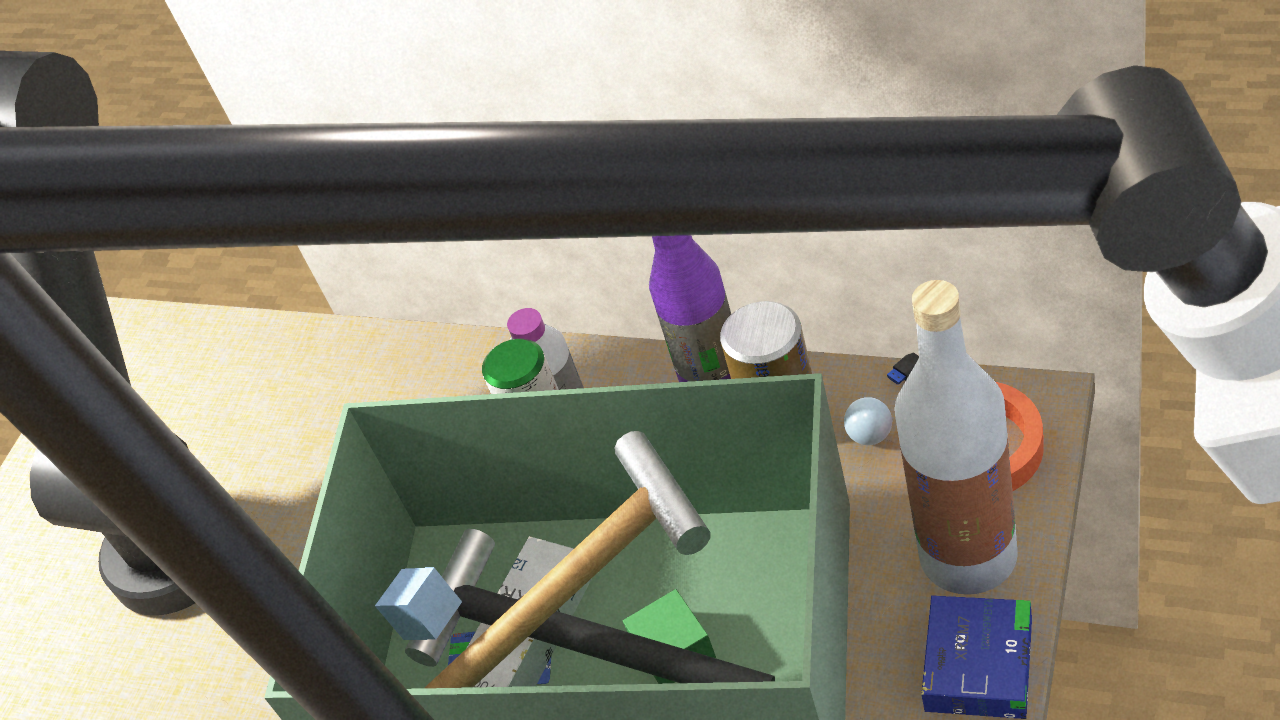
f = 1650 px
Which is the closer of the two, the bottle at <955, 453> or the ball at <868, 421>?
bottle
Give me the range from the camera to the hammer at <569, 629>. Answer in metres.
1.24
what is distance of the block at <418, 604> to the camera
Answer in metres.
1.22
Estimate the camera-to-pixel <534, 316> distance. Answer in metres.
1.39
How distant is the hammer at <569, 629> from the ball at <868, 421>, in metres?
0.30
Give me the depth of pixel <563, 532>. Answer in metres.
1.38
